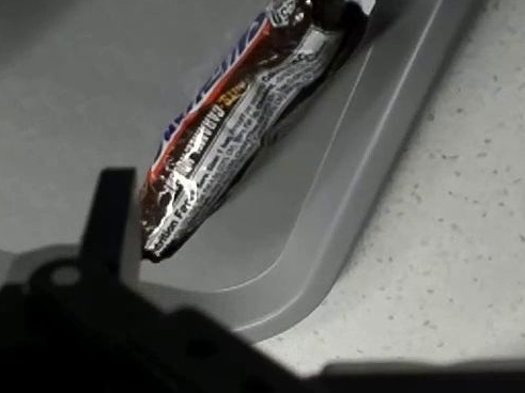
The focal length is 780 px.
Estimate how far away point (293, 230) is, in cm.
32.3
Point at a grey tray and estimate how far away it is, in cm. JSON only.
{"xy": [383, 127], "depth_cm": 28.2}
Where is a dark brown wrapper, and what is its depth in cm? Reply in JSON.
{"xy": [249, 106], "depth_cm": 26.7}
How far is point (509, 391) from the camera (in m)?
0.094
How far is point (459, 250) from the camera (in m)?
0.325
